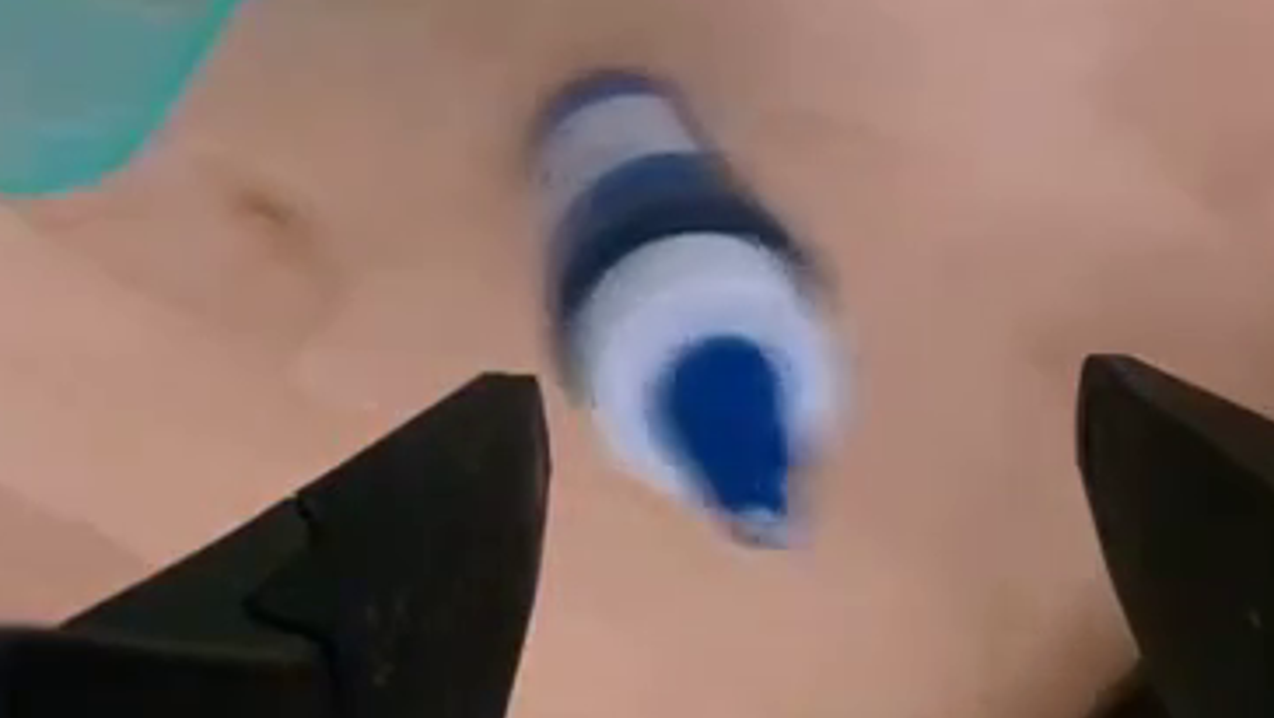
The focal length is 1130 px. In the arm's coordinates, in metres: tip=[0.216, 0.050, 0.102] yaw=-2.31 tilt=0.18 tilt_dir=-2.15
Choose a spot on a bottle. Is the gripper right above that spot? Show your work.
Bottle: at (698, 359)
Spot straight below the gripper: (777, 323)
Gap right in the image ~ -0.009 m
Gap up in the image ~ -0.003 m
Image right, in the arm's axes = (cos(yaw), sin(yaw)) = (cos(-2.31), sin(-2.31)) = (-0.674, -0.739)
Image up, in the arm's axes = (-sin(yaw), cos(yaw)) = (0.739, -0.674)
Move = gap right * image right + gap up * image up = -0.009 * (-0.674, -0.739) + (-0.003) * (0.739, -0.674) = (0.004, 0.009) m
New position = tip + move = (0.216, 0.050) + (0.004, 0.009) = (0.220, 0.059) m
Length of the move = sqrt(0.004**2 + 0.009**2) = 0.010 m
Lined up (within 0.02 m)? 0.010 < 0.02, so yes
